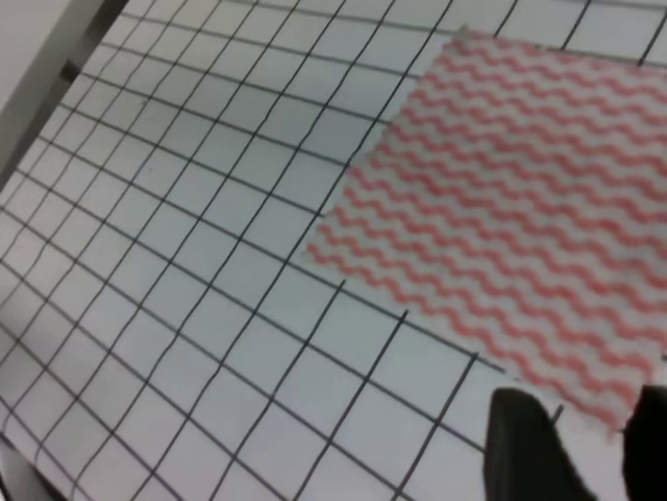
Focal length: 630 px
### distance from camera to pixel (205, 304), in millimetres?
About 448 millimetres

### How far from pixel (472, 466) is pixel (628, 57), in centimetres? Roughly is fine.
About 25 centimetres

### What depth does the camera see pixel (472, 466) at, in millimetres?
About 319 millimetres

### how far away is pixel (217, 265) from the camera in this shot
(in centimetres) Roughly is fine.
About 46 centimetres

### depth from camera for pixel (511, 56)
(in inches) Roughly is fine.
About 16 inches

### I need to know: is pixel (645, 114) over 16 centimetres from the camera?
Yes

